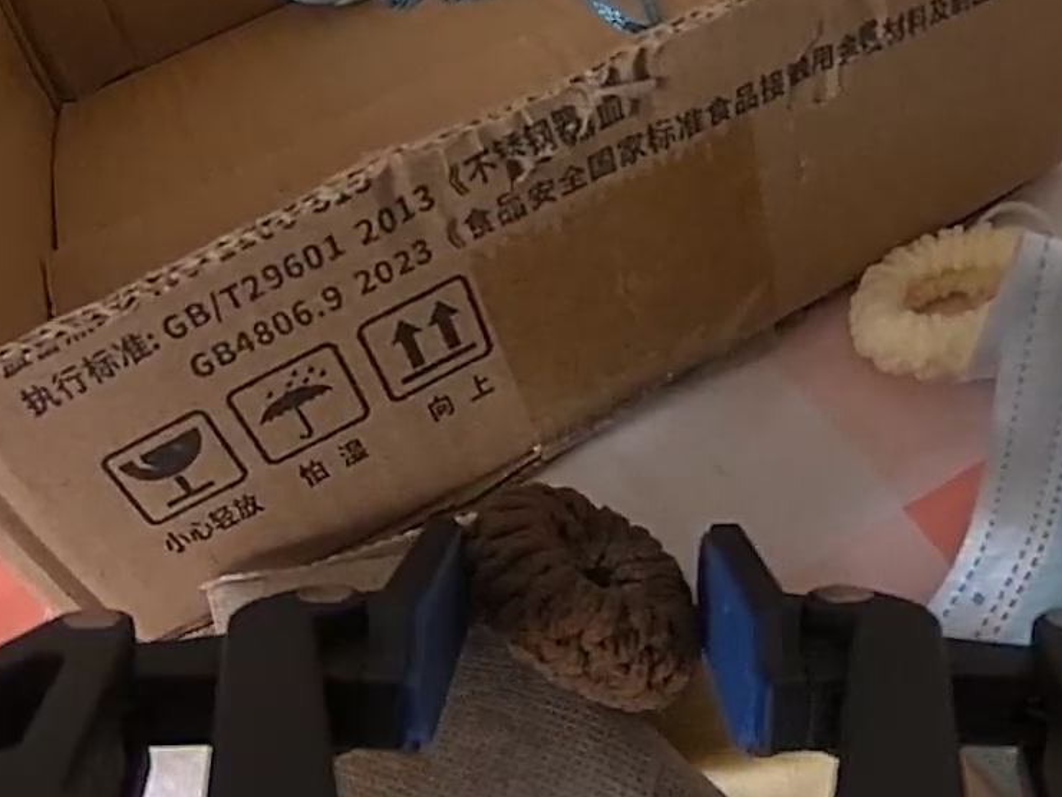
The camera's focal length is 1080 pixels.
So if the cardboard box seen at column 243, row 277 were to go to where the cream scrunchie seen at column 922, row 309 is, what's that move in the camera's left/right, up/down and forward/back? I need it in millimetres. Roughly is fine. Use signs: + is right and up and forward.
(116, -6, 60)
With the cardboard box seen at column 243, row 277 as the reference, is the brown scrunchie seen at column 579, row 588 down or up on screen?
down
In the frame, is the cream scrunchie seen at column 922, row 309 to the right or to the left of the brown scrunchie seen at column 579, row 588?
right
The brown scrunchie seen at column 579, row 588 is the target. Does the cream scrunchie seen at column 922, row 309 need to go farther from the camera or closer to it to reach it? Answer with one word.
closer
